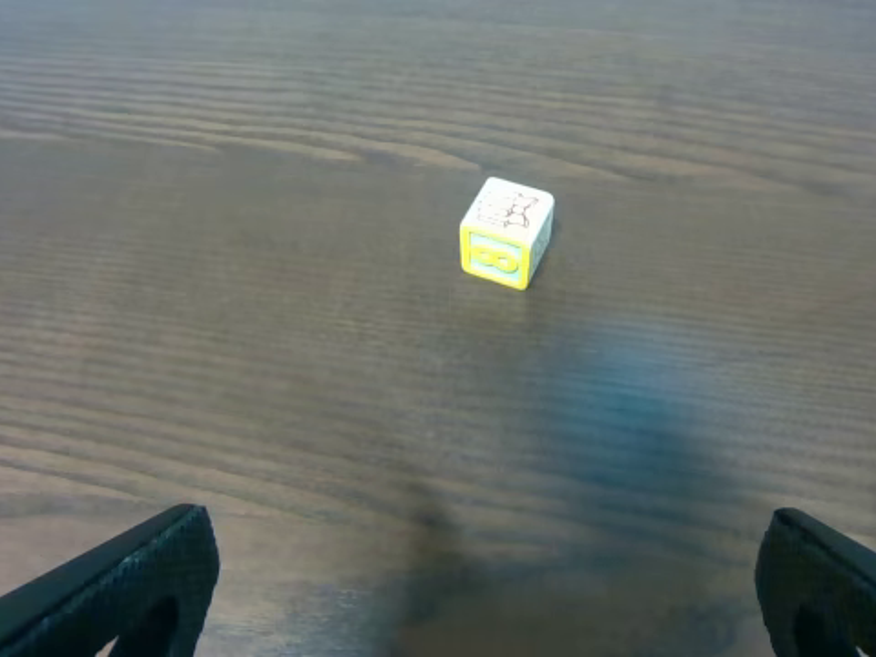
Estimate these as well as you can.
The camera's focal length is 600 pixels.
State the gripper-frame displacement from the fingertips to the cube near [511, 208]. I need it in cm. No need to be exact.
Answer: Right 1 cm, up 1 cm, forward 17 cm
